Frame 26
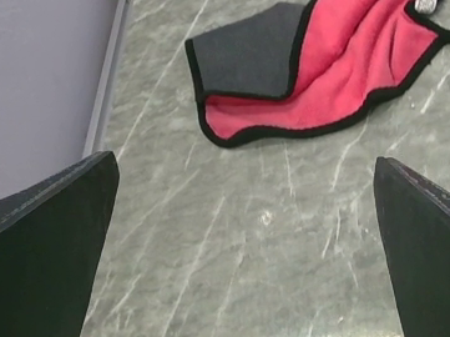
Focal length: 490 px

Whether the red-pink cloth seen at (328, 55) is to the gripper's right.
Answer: yes
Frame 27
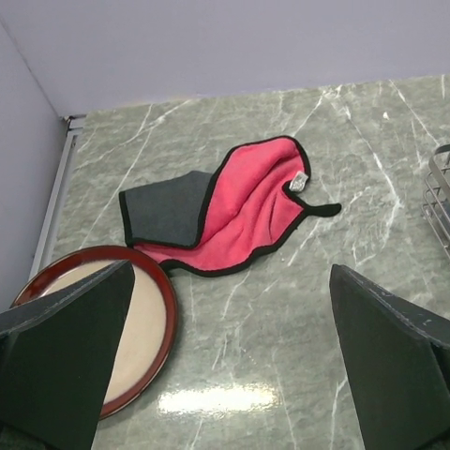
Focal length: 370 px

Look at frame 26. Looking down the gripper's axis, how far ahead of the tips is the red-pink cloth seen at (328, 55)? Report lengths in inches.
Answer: 10.1
